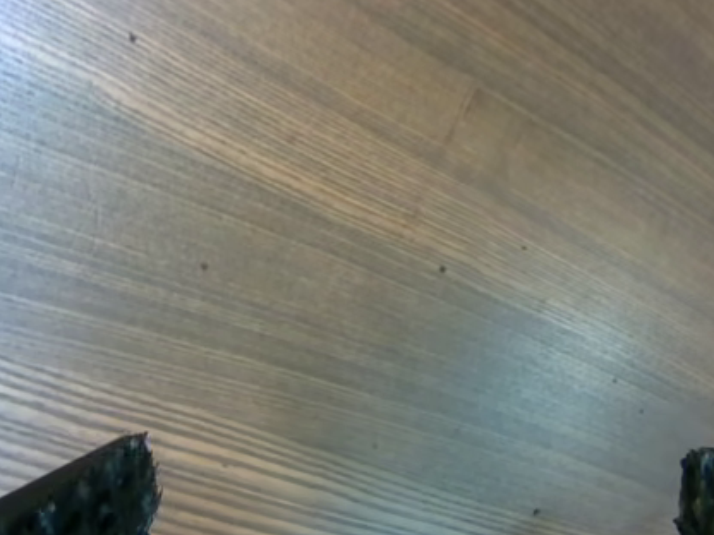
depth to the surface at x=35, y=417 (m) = 0.276
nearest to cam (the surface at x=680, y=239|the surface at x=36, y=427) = surface at x=36, y=427
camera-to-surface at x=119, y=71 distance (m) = 0.261
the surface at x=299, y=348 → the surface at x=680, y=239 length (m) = 0.267
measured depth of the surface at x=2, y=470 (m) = 0.277
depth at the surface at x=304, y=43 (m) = 0.279
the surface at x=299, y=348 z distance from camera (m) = 0.303
